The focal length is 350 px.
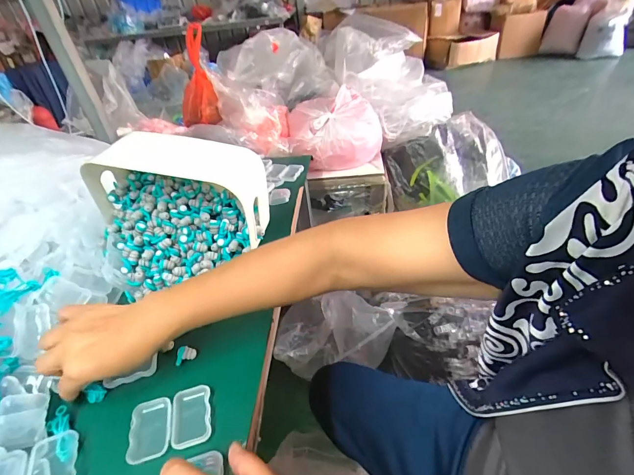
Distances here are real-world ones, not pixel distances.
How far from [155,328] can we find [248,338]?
0.118m

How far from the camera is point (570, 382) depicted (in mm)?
243

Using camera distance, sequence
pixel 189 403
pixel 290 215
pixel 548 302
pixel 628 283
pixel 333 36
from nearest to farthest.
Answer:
pixel 628 283 → pixel 548 302 → pixel 189 403 → pixel 290 215 → pixel 333 36

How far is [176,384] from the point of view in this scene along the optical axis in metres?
0.389

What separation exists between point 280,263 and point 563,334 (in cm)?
23.8

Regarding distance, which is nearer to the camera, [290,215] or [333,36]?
[290,215]

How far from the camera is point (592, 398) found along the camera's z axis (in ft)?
0.745

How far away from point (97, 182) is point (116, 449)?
332 mm

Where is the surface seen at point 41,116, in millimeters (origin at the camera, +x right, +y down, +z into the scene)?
(-1040, -458, 1310)

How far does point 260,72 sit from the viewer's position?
1.021 meters

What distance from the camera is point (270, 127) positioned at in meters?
0.808

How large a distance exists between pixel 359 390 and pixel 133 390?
354 mm

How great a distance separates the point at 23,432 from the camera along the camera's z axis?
1.074 feet

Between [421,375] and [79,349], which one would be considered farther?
[421,375]

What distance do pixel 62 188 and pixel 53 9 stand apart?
0.417 m

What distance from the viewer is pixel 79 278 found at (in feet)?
1.574

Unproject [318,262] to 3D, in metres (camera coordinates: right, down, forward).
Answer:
(0.001, 0.025, 0.346)

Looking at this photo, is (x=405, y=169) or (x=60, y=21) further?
(x=405, y=169)

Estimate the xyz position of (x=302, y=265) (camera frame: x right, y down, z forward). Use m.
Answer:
(-0.014, 0.028, 0.348)

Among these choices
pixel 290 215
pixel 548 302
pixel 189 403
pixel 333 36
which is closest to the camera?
pixel 548 302

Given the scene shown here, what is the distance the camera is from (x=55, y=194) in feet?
1.788

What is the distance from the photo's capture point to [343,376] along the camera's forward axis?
2.030 ft

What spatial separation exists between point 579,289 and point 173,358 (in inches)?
15.25
